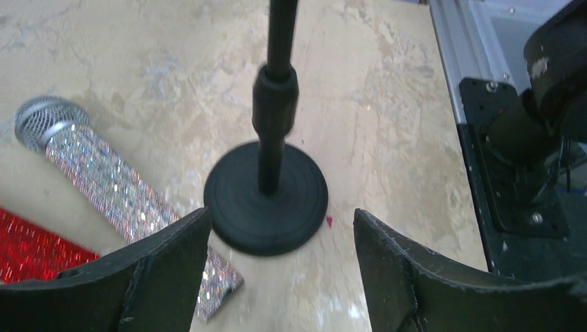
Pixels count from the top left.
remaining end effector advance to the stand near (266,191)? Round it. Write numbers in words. seven centimetres
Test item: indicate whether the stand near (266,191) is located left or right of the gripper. left
